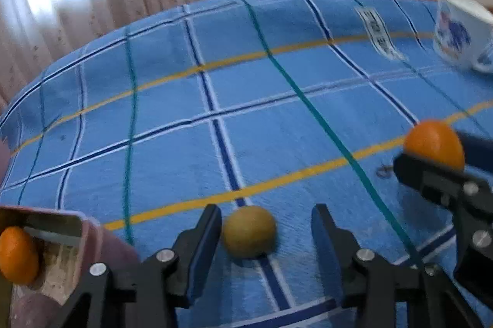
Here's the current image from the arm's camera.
How wide should I open the fingers to get around the small greenish-brown fruit? -> 0.027 meters.
Tell me the distance from the viewpoint to the orange at (432,140). -> 0.096 meters.
From where this photo was taken, how far away is the small greenish-brown fruit? -> 0.106 meters.
Need depth of the blue checked cloth from the camera. -> 0.179 meters.
